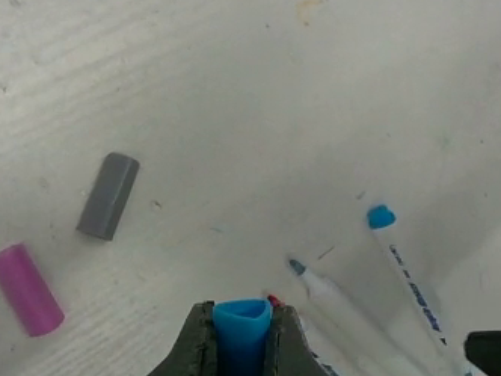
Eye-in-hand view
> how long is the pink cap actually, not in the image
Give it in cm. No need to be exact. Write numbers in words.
Three centimetres.
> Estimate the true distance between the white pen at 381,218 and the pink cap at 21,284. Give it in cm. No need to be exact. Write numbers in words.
Sixteen centimetres.
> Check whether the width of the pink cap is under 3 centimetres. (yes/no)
Yes.
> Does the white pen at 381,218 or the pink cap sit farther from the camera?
The white pen.
